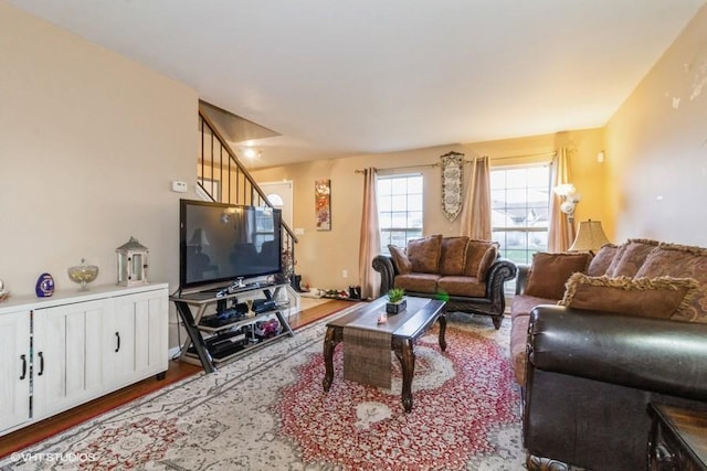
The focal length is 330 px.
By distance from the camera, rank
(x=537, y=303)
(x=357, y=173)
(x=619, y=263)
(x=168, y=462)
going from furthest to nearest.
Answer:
(x=357, y=173), (x=537, y=303), (x=619, y=263), (x=168, y=462)

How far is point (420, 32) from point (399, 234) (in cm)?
355

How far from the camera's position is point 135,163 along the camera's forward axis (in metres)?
2.61

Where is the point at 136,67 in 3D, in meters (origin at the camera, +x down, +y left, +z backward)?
(-1.32, 1.70, -2.59)

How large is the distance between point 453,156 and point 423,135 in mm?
707

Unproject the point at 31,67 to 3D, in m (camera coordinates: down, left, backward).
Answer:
(-1.04, 1.99, -2.04)

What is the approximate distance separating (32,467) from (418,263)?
3889 millimetres

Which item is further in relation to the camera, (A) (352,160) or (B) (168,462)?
(A) (352,160)

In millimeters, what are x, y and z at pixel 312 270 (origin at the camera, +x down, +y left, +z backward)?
(639, 749, -5969)

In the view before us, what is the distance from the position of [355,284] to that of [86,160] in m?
4.01

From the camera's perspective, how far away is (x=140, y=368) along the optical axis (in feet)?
7.48

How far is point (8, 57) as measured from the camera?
194cm

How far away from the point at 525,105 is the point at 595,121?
1.24 metres

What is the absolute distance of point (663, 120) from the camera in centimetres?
246

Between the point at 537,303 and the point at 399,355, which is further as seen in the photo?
the point at 537,303

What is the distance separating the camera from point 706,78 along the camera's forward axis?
1.90 meters

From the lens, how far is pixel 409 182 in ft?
17.5

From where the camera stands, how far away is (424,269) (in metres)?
4.46

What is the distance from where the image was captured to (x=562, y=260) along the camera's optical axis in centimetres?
314

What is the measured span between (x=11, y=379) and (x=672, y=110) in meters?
4.37

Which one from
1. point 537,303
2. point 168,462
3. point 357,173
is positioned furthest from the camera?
point 357,173

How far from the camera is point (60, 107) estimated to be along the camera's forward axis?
2168 millimetres
